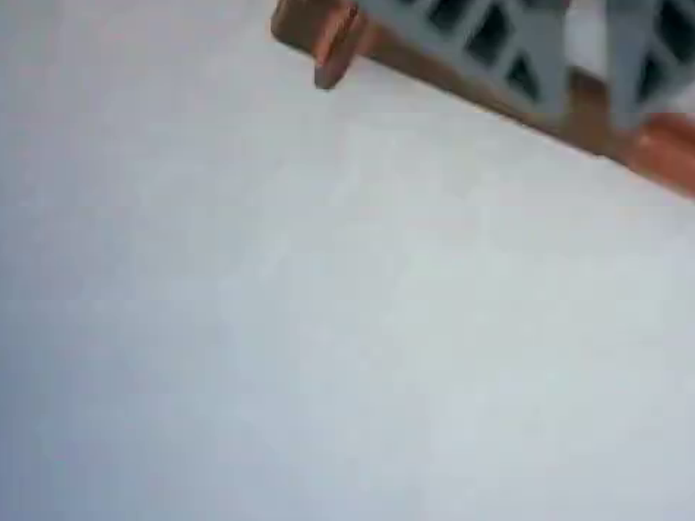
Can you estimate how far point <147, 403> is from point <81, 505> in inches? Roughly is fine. Approximately 1in.
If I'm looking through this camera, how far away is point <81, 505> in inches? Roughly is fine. It's about 7in away.
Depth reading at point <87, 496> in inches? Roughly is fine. Its depth is about 7in.
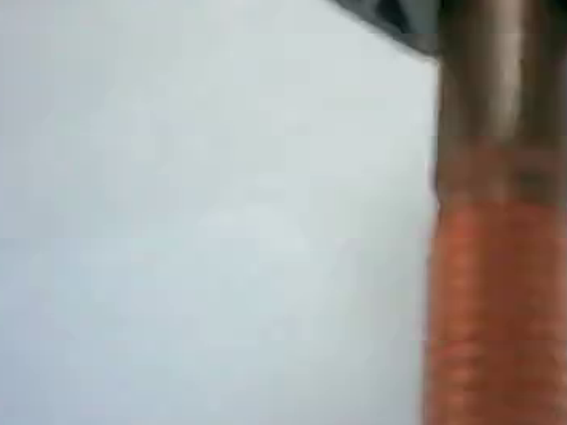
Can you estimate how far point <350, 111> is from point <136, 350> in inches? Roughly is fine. Approximately 3in.
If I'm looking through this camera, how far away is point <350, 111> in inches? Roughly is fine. It's about 6in away.
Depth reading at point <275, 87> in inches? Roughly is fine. Its depth is about 6in.
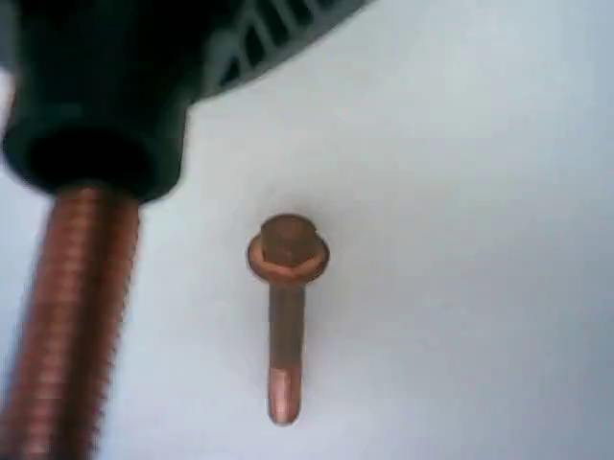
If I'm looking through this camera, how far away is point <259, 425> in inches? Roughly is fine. It's about 8in away.
